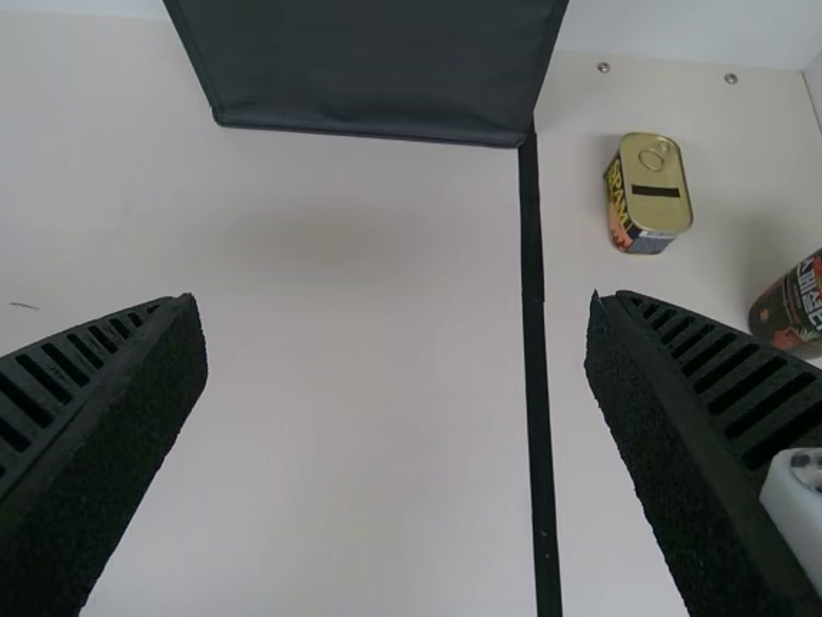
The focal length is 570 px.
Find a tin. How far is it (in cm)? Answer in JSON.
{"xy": [650, 212], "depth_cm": 46.5}
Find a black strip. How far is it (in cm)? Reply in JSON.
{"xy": [529, 179], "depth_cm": 52.7}
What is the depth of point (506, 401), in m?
0.437
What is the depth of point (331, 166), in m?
0.517
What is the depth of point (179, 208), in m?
0.489
